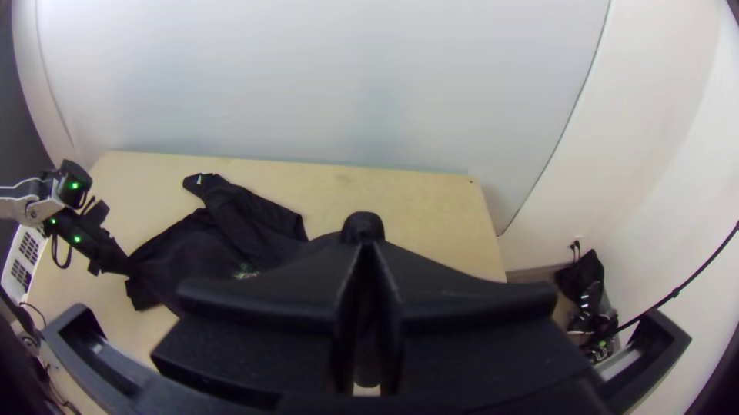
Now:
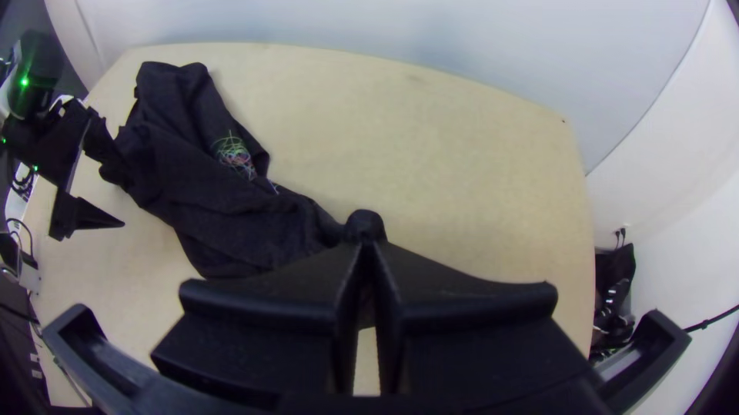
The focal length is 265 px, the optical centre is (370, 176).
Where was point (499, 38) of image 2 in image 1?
[407, 129]
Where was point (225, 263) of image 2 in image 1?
hidden
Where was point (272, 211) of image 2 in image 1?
hidden
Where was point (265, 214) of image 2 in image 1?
hidden
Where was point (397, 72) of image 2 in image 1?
[330, 175]
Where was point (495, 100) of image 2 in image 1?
[408, 181]
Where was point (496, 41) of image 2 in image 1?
[405, 131]
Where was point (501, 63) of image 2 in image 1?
[413, 147]
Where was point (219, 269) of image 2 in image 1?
hidden
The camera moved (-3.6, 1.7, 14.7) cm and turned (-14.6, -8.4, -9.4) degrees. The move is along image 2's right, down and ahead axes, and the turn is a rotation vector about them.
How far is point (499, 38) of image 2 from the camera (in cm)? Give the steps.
In image 1: (407, 129)
Lens distortion: too large to triangulate
Depth ≈ 39.3 cm
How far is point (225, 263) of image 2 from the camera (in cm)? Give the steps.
In image 1: hidden, so can't triangulate
Depth ≈ 22.7 cm
